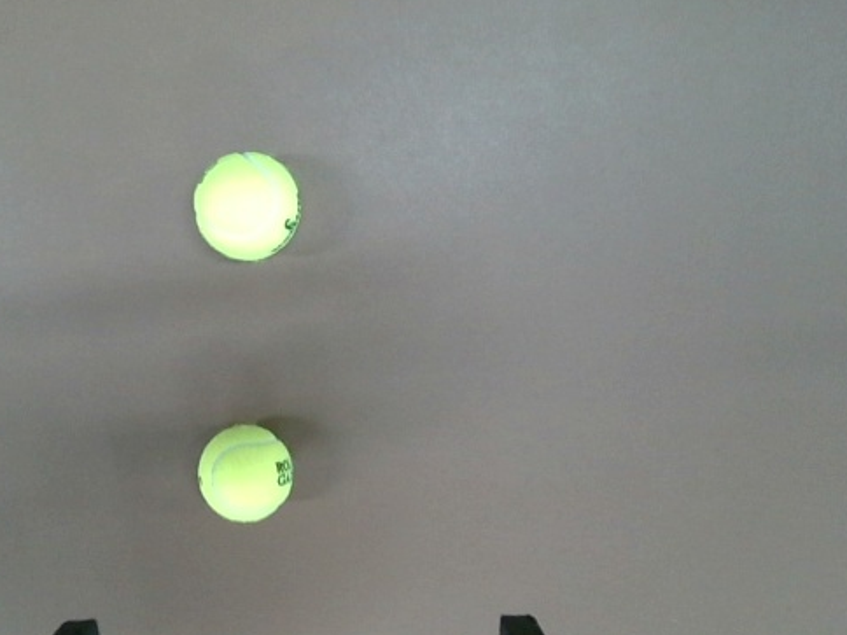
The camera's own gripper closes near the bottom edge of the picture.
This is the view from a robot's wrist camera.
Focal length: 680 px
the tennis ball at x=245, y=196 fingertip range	30 cm
